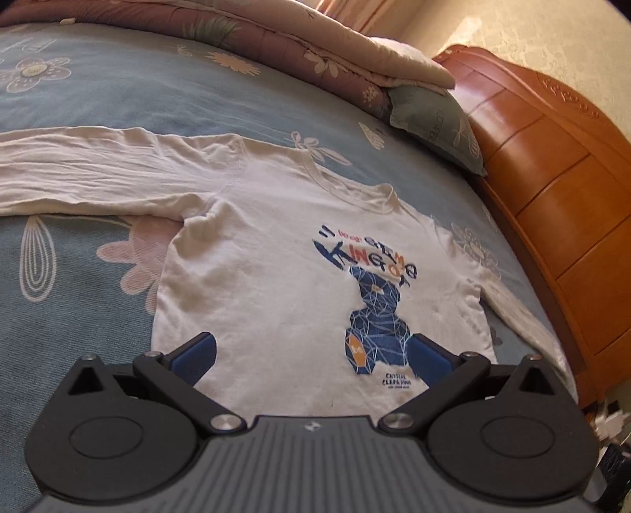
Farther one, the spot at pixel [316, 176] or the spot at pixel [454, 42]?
The spot at pixel [454, 42]
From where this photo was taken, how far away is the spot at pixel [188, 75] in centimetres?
Roughly 43.1 cm
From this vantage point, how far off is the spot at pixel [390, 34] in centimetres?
Roughly 184.4 cm
